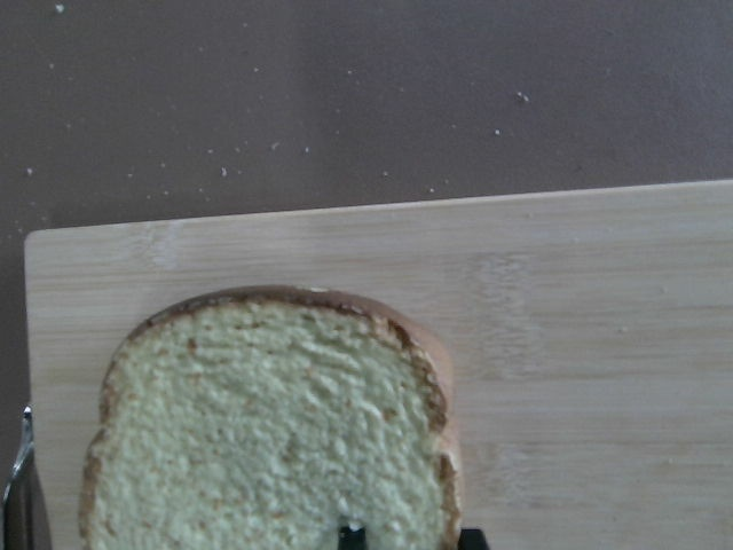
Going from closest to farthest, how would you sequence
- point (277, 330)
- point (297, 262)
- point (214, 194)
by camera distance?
point (277, 330)
point (297, 262)
point (214, 194)

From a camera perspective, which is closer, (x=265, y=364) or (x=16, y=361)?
(x=265, y=364)

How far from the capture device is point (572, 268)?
0.519 ft

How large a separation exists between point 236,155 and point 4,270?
4.01 inches

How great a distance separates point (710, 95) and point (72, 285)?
8.57 inches

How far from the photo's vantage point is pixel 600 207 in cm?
15.7

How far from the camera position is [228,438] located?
15.1 centimetres

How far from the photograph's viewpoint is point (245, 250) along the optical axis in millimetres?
172

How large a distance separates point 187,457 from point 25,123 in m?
0.143

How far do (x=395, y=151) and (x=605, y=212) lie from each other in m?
0.070

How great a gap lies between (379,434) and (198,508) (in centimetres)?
5.7

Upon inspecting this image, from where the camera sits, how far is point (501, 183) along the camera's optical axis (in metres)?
0.176

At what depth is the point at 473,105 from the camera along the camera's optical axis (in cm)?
17.7

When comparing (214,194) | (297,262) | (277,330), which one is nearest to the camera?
(277,330)

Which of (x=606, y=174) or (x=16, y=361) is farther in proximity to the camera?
(x=16, y=361)

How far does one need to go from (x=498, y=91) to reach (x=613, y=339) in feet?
0.287

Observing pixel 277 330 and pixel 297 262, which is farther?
pixel 297 262

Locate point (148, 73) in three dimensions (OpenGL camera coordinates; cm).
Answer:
(-8.0, 7.3, -19.4)

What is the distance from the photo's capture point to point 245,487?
0.492ft

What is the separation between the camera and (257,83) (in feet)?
0.617

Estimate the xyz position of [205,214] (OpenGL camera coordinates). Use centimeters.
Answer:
(-5.9, 2.1, -19.1)

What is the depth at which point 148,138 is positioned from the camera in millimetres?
194

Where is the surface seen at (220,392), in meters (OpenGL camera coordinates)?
(-0.042, -0.034, -0.151)
